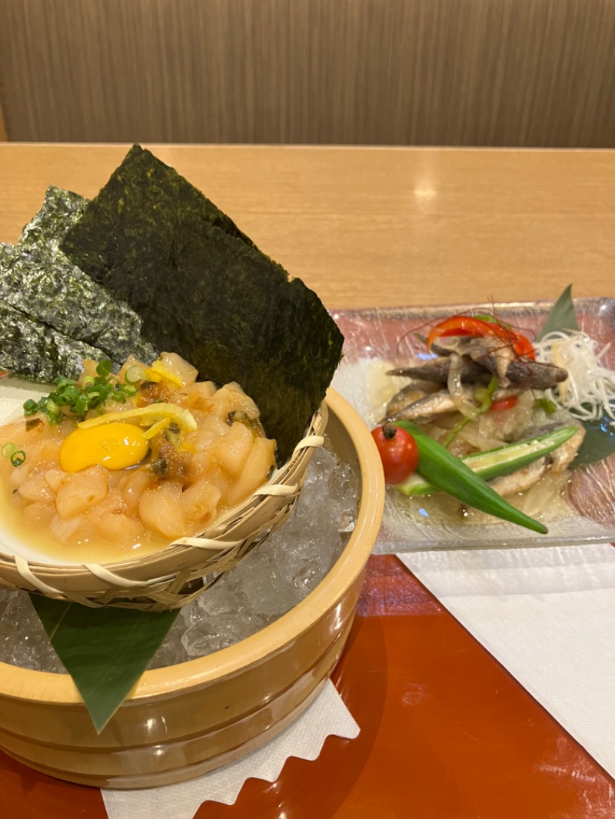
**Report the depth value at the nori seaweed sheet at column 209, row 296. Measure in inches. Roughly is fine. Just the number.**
11

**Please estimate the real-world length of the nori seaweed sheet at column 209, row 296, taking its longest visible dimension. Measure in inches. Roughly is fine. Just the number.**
4

